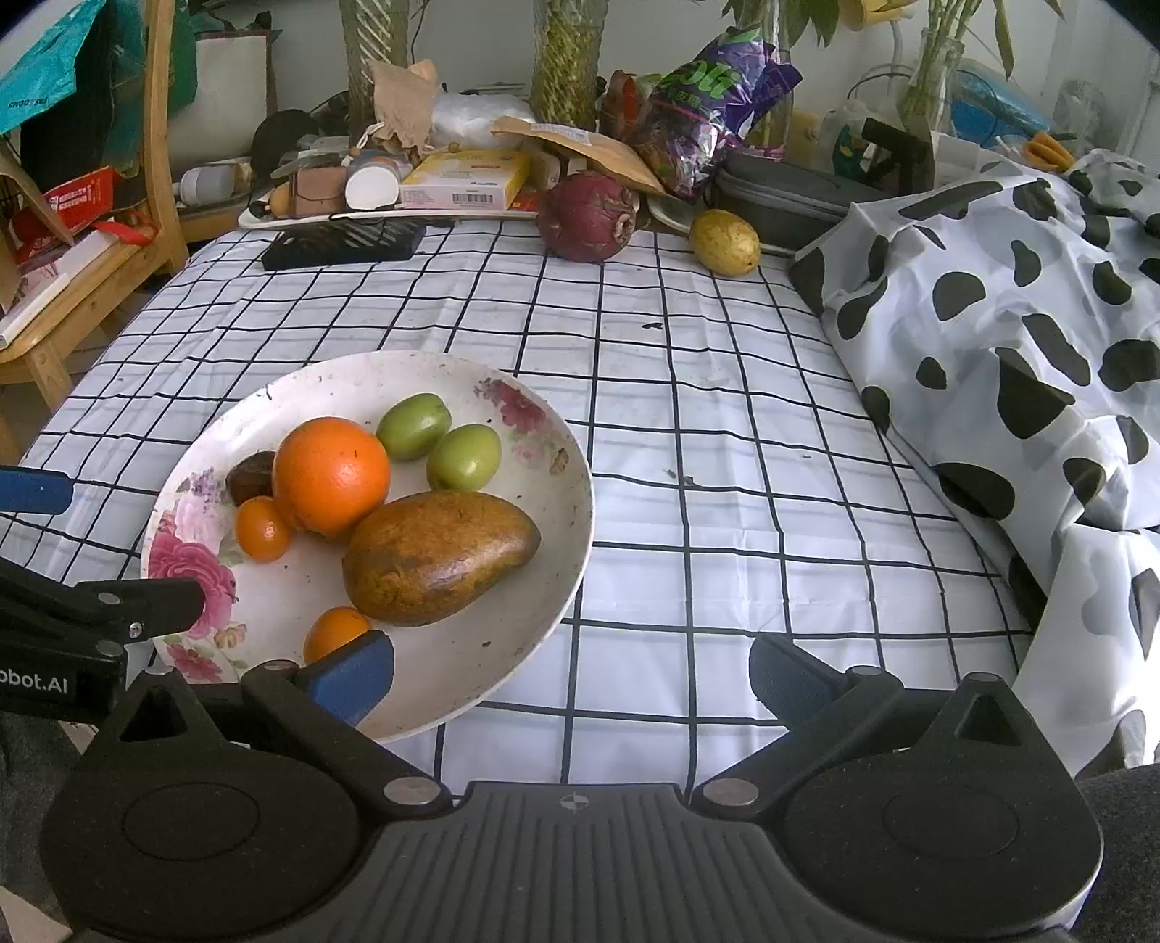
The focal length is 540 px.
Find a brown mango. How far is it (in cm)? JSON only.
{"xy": [438, 554], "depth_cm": 18.7}
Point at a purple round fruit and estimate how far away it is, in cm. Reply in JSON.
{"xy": [587, 217], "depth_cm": 36.9}
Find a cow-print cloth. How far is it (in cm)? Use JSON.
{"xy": [1015, 348], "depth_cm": 26.2}
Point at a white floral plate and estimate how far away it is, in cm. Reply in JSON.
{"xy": [319, 386], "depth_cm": 26.3}
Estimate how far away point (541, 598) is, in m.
0.202
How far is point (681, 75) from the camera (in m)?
0.408
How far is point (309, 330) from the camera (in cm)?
33.9
